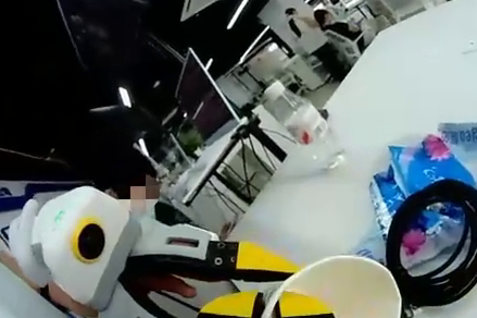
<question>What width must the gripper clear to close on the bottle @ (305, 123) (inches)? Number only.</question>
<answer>2.4</answer>
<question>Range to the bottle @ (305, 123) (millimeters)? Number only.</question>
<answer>353</answer>
